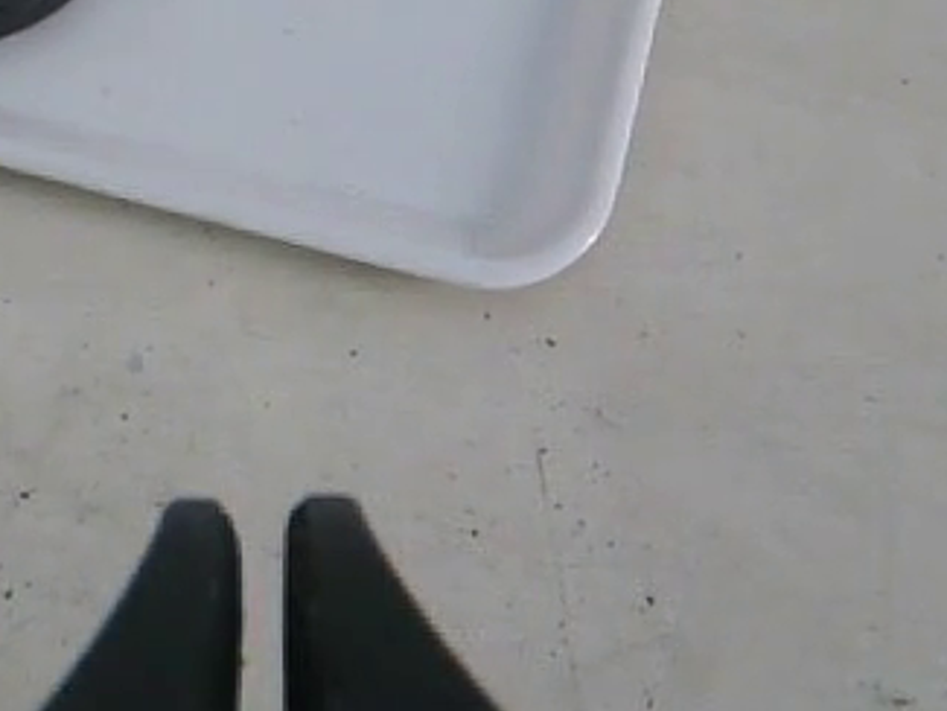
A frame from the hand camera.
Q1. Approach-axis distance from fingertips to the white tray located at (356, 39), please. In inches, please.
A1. 10.3 in.

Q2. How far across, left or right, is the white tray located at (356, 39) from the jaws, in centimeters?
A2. Right 2.4 cm.

